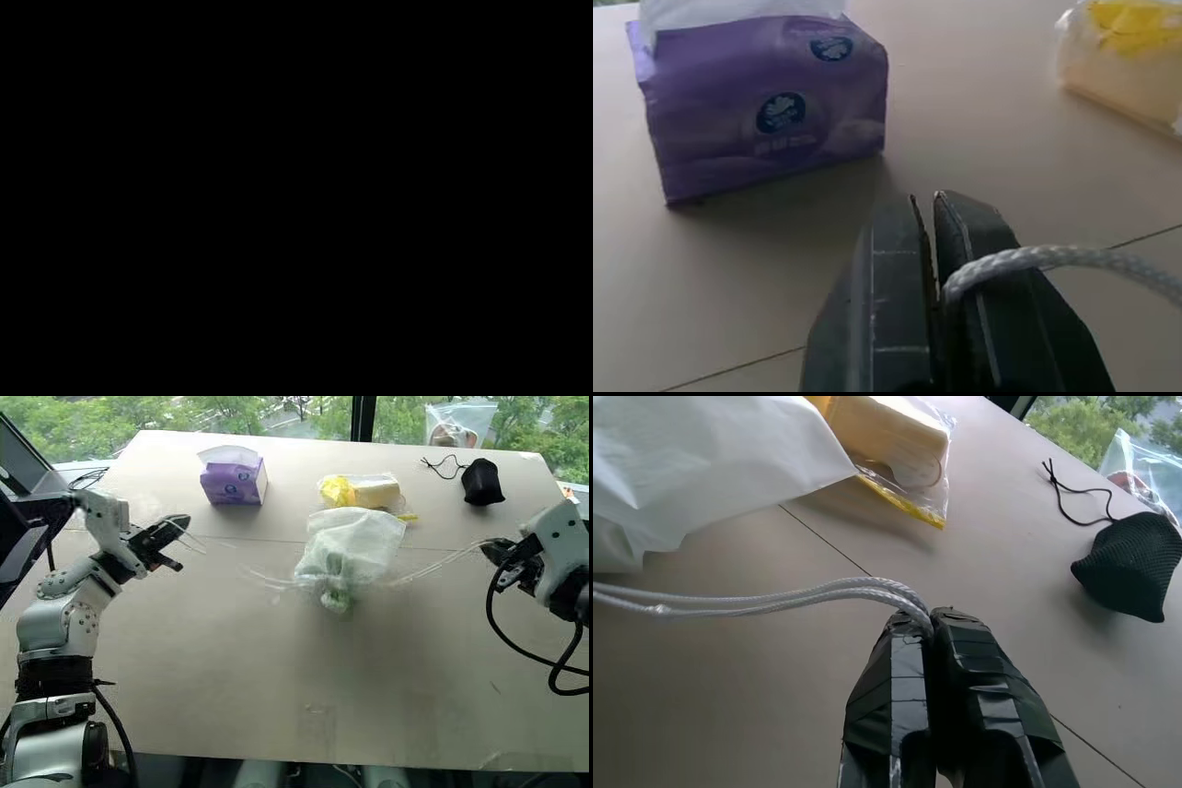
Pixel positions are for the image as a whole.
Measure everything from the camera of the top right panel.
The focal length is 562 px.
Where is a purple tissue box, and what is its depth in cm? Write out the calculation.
Pixel: (759, 95)
Opposite edges: (639, 83), (860, 28)
Size in pixels = sqrt((860 - 639)^2 + (83 - 28)^2) = 228 px
Physical size: about 10.7 cm
Distance from the camera = focal length * physical size / size in pixels = 562 * 10.7 / 228 = 26.4 cm
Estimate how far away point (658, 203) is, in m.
0.26
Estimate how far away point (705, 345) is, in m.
0.20
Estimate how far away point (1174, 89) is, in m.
0.33
